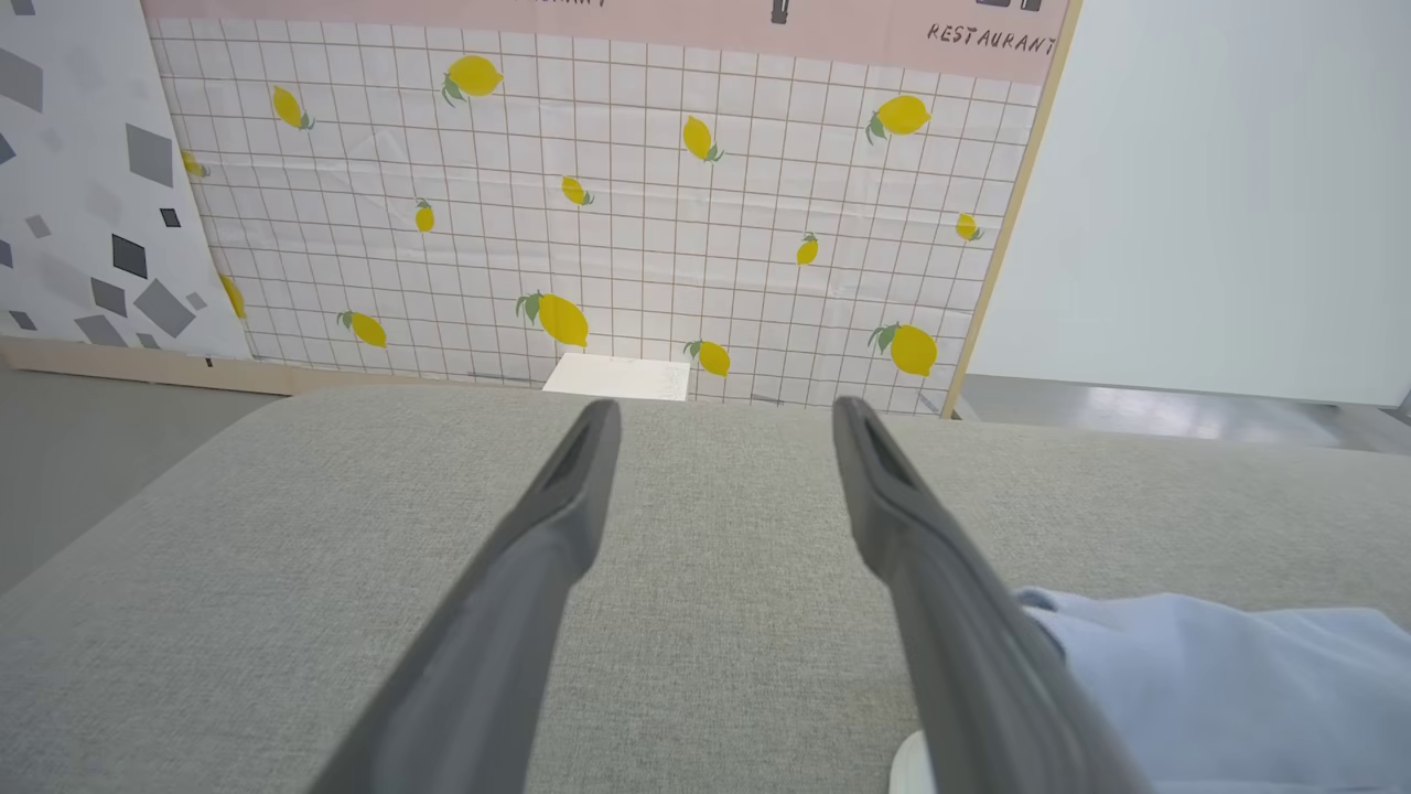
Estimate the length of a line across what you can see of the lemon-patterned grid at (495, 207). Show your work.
Physical size: about 123.1 cm
Edge pixels: (194, 183), (991, 247)
Size in the image = sqrt((991 - 194)^2 + (247 - 183)^2) = 800 px
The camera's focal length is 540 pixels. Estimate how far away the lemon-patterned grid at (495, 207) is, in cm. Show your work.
Depth = focal length * physical size / size in the image = 540 * 123.1 / 800 = 83.1 cm
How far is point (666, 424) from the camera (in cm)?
38.0
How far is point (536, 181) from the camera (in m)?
0.785
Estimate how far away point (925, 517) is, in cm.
7.5
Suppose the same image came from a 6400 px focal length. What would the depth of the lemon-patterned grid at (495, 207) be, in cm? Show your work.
Depth = focal length * physical size / size in the image = 6400 * 123.1 / 800 = 984.8 cm
